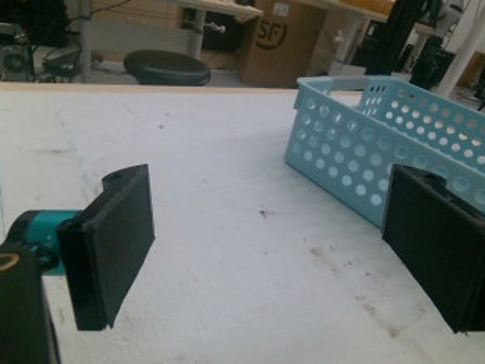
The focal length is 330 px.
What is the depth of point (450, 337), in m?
0.203
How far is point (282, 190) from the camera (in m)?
0.299
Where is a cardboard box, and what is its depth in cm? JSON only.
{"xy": [281, 35], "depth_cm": 247.5}
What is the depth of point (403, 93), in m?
0.413
